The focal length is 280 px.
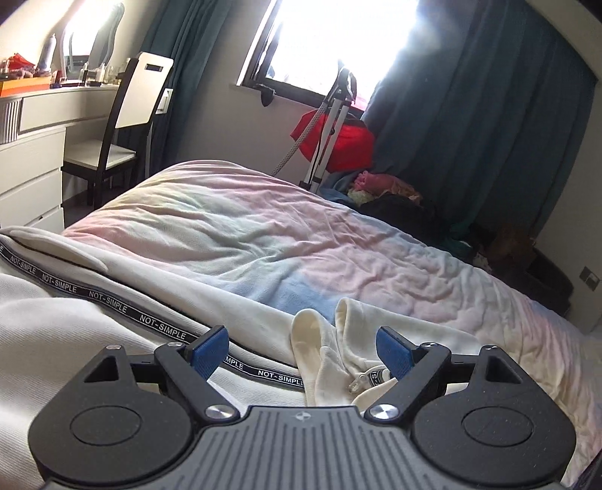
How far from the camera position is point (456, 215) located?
163.4 cm

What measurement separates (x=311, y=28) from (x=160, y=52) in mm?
987

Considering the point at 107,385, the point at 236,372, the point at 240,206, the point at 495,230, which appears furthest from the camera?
the point at 495,230

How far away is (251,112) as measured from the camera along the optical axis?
153.3cm

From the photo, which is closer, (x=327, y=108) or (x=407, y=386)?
(x=407, y=386)

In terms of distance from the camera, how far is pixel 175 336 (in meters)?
0.20

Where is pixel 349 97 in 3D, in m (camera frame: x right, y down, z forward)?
(0.212, -0.778, 1.129)

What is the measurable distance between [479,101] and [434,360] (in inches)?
74.65

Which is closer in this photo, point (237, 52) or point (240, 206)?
point (240, 206)

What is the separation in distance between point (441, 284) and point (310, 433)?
1.939 feet

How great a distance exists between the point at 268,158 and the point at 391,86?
0.87 metres

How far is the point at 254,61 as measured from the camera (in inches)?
56.94

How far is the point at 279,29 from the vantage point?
4.462ft

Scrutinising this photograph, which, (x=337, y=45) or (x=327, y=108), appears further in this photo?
(x=337, y=45)

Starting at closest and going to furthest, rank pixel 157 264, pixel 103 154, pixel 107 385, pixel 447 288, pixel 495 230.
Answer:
pixel 107 385 → pixel 157 264 → pixel 447 288 → pixel 103 154 → pixel 495 230

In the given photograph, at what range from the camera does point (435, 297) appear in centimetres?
51.3

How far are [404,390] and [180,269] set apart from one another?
0.29 m

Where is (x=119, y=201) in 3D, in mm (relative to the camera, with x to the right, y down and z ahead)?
(-310, -105, 388)

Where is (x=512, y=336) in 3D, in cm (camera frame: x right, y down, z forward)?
(49.5, 16.9, 51.4)

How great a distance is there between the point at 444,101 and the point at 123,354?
1831mm

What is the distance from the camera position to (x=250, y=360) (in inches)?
8.91

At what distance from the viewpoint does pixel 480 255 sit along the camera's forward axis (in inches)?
55.39

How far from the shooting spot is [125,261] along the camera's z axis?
0.712ft
